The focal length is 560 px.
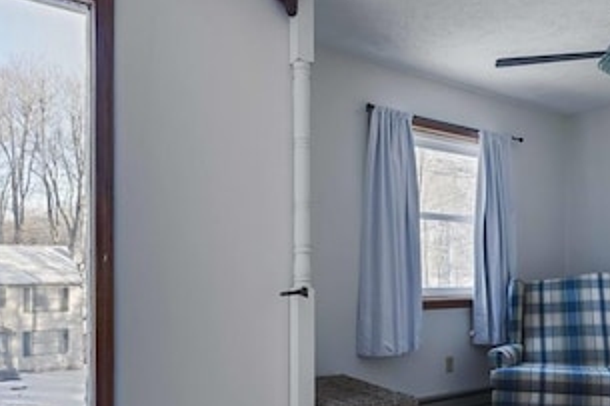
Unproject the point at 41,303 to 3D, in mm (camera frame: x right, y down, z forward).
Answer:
(-934, 381, 2183)

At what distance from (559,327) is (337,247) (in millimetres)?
1629

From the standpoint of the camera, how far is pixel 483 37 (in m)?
3.18

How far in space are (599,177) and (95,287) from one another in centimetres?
376

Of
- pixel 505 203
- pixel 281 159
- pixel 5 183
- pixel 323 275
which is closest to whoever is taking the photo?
pixel 5 183

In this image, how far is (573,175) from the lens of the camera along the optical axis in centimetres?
444

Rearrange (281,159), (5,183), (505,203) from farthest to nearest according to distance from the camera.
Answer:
(505,203) → (281,159) → (5,183)

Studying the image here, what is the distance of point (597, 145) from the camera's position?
4271 mm

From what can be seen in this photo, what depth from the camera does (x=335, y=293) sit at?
11.2 feet

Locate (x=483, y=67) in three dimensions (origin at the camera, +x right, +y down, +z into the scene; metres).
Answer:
(1.17, -0.87, 3.63)

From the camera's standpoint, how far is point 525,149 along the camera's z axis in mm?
4292

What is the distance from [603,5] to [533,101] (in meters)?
1.53

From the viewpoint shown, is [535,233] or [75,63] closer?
[75,63]

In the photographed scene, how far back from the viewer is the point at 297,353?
8.03 feet

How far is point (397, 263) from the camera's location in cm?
348

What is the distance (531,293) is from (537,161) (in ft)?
3.94

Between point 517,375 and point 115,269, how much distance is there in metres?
2.30

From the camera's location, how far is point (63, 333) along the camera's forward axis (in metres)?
2.20

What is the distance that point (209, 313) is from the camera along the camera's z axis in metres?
2.35

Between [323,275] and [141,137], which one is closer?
[141,137]

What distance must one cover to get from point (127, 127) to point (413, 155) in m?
1.94

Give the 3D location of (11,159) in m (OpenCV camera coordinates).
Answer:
(-1.01, -0.13, 2.21)

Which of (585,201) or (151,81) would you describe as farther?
(585,201)
